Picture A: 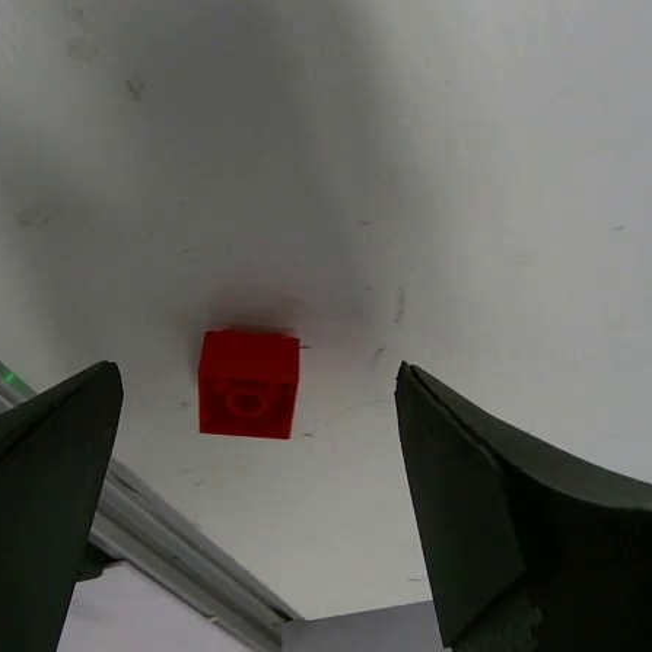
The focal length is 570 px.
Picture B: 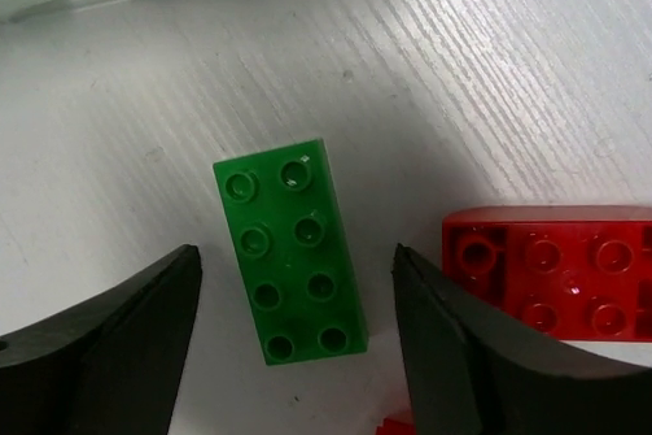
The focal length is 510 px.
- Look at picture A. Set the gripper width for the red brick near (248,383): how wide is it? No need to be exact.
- Around 0.03 m across.
